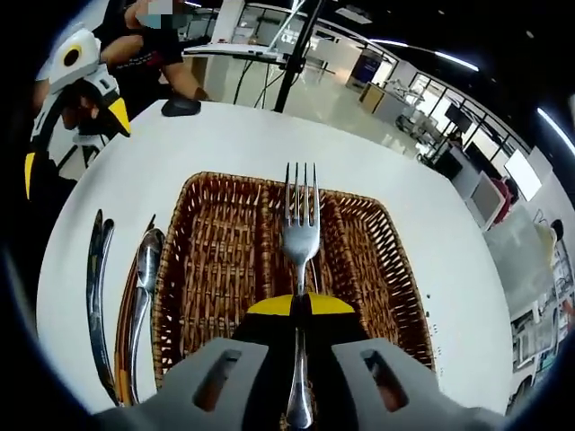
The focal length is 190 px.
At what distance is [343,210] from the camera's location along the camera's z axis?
0.261m

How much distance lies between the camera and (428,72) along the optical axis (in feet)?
10.778

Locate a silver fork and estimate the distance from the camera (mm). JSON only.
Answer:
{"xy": [299, 224], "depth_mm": 147}

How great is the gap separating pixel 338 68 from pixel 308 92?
2.044 meters

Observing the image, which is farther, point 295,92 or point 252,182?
point 295,92

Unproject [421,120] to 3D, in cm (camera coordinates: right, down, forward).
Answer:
(312.7, -227.0, 366.5)

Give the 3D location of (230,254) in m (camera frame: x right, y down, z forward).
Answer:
(-0.071, 0.047, 0.189)

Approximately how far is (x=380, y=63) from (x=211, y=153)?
6.092 metres

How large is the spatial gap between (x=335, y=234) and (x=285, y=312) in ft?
0.429

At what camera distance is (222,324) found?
0.141m

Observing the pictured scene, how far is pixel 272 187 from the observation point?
214 millimetres

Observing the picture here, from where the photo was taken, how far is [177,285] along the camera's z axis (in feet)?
0.458

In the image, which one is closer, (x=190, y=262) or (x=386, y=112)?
(x=190, y=262)

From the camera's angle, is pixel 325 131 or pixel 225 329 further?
pixel 325 131

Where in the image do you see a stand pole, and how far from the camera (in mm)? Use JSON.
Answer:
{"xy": [296, 54], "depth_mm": 482}

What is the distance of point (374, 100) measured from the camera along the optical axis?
363.9 cm

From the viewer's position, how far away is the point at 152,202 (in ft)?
0.637

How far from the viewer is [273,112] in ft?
1.528

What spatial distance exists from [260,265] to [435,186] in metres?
0.661

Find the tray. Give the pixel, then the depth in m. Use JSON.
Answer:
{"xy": [396, 297], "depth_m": 0.197}
